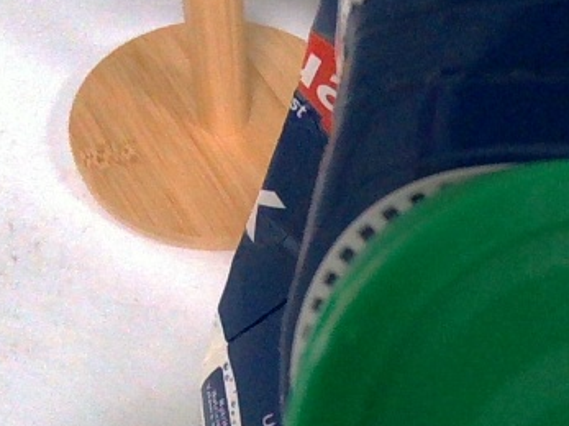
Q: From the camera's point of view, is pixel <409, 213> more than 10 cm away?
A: No.
